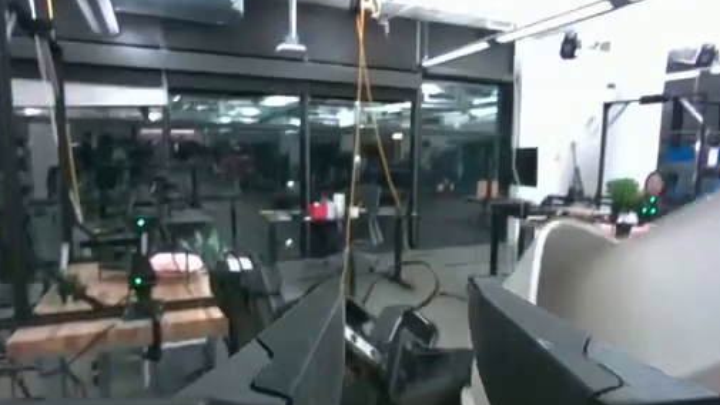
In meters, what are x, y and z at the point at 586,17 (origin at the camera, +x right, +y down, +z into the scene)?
(1.541, -1.252, 3.117)

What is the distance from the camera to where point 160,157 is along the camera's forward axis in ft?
14.888

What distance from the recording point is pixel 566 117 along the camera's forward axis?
5.183m

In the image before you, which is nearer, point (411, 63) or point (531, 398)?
point (531, 398)

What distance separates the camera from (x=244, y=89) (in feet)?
15.436

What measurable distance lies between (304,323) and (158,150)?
4.883m

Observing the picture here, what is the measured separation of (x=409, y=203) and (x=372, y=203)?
1.606 ft

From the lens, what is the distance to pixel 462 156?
17.496 feet

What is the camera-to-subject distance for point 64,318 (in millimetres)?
1526

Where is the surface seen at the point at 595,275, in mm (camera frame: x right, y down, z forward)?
(117, 36, 224)

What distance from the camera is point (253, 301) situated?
0.554m

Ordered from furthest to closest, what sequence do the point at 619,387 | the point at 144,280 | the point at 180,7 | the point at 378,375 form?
the point at 180,7, the point at 144,280, the point at 378,375, the point at 619,387

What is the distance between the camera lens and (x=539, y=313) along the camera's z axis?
0.085 m

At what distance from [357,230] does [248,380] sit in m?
4.900

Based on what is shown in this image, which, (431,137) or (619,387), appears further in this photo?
(431,137)

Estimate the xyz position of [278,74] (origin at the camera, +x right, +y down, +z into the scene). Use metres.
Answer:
(-0.816, -1.287, 4.749)

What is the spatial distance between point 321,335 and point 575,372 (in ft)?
0.124

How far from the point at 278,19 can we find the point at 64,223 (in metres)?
3.122

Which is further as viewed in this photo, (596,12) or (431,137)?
(431,137)

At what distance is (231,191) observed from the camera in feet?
15.429

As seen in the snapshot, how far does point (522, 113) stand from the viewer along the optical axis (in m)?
5.232

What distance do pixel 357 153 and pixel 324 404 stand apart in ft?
16.023

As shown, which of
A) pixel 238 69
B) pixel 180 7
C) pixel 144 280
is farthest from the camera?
pixel 238 69
